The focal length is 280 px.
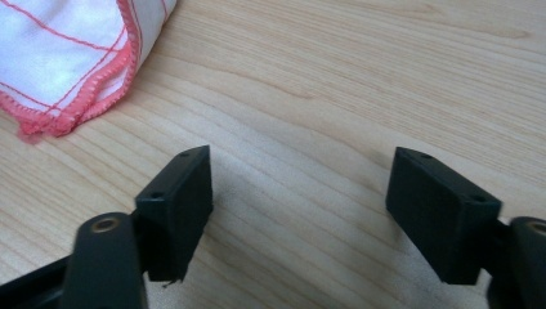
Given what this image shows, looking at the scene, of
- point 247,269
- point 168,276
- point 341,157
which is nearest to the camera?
point 168,276

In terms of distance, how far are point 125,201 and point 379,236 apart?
94mm

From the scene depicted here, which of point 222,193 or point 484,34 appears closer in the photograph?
point 222,193

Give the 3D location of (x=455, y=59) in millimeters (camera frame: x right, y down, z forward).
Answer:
(93, -48, 142)

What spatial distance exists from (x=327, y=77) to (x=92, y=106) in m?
0.109

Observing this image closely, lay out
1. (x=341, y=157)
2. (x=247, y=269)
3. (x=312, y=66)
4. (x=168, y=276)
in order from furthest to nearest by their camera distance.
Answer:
(x=312, y=66)
(x=341, y=157)
(x=247, y=269)
(x=168, y=276)

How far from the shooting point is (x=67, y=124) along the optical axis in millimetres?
120

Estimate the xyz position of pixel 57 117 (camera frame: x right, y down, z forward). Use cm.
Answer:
(-9.2, -1.6, 11.9)

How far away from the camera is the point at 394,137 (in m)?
0.119

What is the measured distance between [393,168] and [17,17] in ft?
0.665

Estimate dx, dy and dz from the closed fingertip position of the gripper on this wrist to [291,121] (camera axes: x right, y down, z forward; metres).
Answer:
(0.000, -0.021, 0.011)

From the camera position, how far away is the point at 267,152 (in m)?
0.116

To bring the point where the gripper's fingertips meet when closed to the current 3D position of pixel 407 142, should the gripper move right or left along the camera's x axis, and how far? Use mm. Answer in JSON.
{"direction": "right", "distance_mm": 48}

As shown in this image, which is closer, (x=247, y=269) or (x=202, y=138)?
(x=247, y=269)

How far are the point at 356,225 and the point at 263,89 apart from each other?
73 millimetres

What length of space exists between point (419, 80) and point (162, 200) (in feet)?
0.421

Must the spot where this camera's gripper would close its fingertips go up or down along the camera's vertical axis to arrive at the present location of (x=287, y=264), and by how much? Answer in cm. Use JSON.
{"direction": "down", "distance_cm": 3.1}

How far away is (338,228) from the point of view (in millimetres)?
101

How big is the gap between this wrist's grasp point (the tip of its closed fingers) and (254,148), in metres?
0.019

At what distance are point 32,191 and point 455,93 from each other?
0.186 metres

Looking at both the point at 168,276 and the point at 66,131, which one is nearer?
the point at 168,276

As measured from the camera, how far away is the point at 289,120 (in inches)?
4.87

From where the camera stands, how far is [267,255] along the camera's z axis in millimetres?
96

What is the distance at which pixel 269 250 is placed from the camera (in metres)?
0.097

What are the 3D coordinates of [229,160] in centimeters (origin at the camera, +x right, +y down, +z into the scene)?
(-1.7, 0.2, 11.4)

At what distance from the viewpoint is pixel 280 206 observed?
0.105 meters

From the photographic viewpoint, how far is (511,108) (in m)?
0.126
